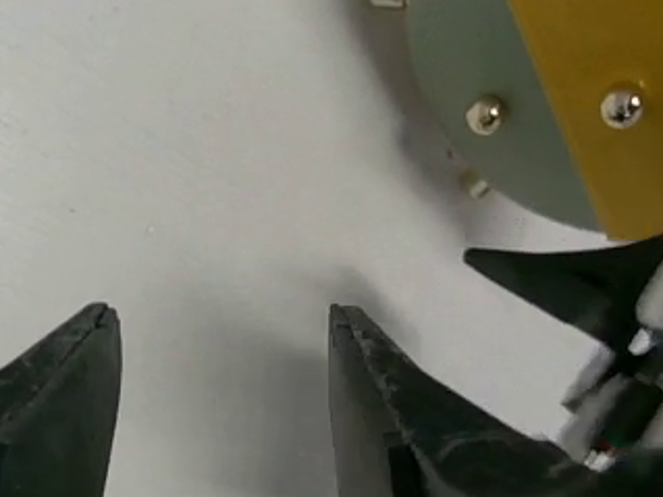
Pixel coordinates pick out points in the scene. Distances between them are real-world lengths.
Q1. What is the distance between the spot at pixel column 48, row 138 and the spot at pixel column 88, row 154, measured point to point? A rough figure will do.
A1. 2 centimetres

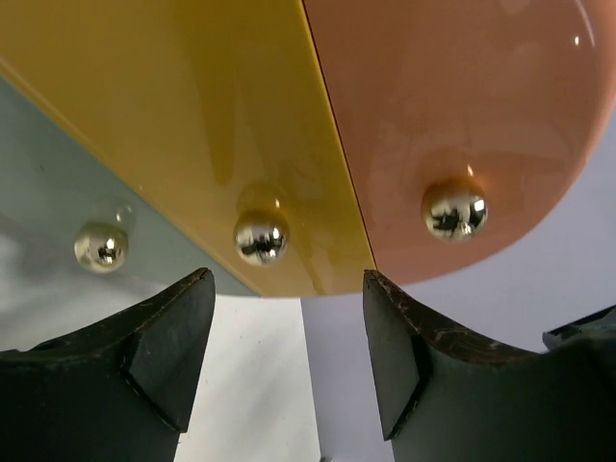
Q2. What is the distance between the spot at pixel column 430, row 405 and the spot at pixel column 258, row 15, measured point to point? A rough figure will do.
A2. 9 centimetres

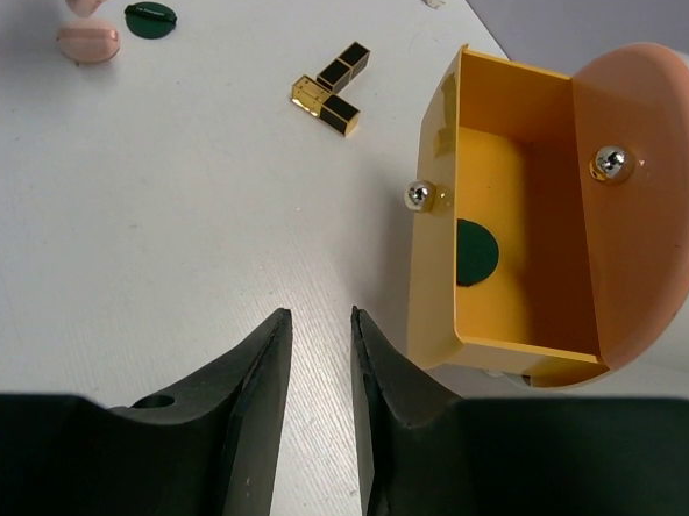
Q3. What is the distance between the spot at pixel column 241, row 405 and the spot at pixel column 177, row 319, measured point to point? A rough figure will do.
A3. 33 centimetres

